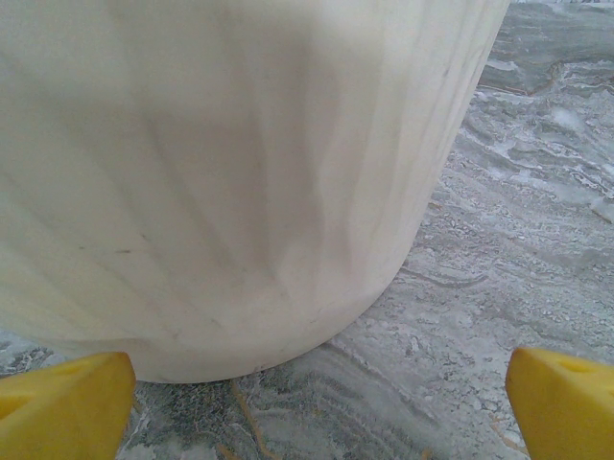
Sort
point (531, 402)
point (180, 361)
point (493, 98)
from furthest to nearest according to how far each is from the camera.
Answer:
point (493, 98) → point (180, 361) → point (531, 402)

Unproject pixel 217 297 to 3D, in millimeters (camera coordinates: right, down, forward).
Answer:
(-24, 17, 94)

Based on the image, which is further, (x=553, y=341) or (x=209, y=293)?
(x=553, y=341)

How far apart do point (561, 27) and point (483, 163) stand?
0.187 metres

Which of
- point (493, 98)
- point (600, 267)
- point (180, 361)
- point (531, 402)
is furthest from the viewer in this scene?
point (493, 98)

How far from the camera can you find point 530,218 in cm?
19.0

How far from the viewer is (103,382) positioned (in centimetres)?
8.2

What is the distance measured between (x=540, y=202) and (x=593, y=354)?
0.080 meters

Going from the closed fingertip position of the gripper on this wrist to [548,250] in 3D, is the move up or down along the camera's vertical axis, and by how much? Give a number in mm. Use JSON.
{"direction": "up", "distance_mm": 25}

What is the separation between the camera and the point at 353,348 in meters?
0.155

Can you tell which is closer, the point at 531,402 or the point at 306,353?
the point at 531,402

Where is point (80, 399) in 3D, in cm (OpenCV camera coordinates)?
(-4.7, 3.4, 7.5)

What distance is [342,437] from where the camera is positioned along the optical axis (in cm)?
13.6

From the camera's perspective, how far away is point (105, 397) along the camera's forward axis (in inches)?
3.27

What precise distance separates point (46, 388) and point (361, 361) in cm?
10.9

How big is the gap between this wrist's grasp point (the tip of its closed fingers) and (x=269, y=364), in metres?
0.059

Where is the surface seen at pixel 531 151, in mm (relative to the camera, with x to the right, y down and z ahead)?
(128, -46, 218)

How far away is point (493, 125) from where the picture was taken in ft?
0.769

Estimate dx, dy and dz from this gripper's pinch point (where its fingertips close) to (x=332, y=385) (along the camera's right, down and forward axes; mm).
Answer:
(7, 26, 54)

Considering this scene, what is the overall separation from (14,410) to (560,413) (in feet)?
0.345

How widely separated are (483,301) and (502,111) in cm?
14.2

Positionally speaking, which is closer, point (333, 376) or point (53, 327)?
point (53, 327)

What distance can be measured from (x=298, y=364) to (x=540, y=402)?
9.2 cm

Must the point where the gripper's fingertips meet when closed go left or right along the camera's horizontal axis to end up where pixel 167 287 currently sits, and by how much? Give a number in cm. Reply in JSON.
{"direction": "left", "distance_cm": 3.4}

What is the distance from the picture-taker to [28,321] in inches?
3.81

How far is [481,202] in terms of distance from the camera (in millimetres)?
197

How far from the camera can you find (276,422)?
0.140 m
